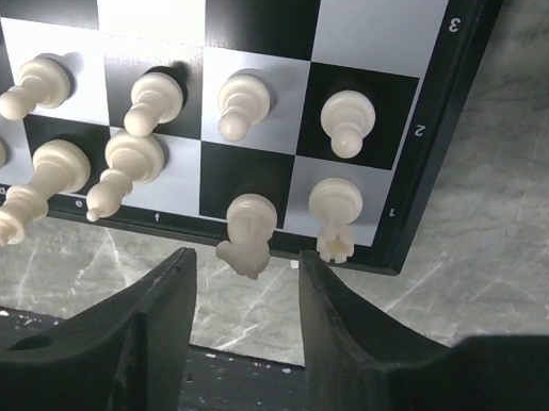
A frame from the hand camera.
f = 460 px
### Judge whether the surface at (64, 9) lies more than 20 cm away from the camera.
No.

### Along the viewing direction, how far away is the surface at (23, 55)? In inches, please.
6

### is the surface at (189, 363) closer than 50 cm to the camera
Yes.

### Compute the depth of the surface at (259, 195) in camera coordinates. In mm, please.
163

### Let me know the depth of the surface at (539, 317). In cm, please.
20

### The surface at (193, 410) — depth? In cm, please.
28

